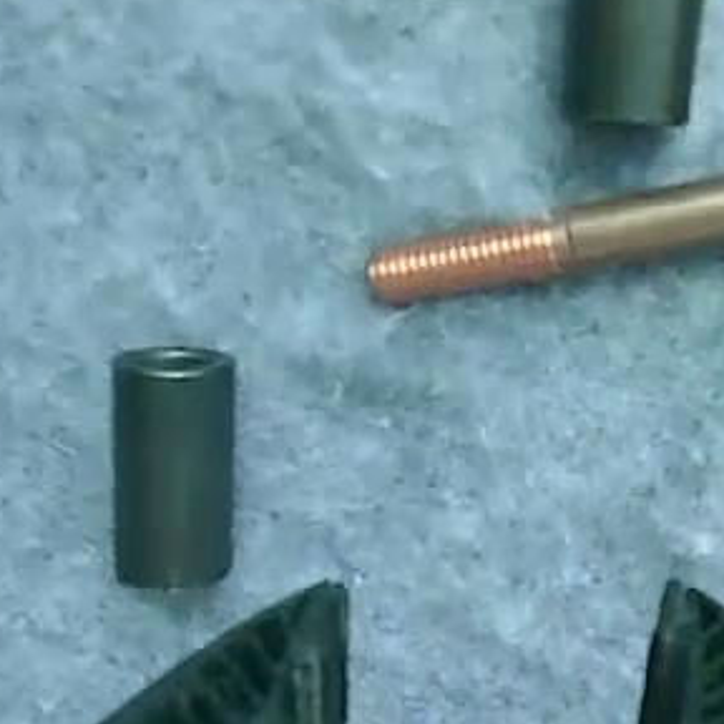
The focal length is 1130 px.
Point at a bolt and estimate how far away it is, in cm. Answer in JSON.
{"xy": [644, 230], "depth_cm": 15.6}
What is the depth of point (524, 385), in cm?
17.1
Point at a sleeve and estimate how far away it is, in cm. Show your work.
Pixel: (174, 466)
Edges: (114, 468), (235, 468)
Apparent size = 235 - 114 = 121 px
Physical size ≈ 1.8 cm
Depth = focal length × physical size / apparent size = 1130 × 1.8 / 121 = 16.8 cm
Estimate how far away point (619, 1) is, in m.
0.144
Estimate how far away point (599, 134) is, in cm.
16.1
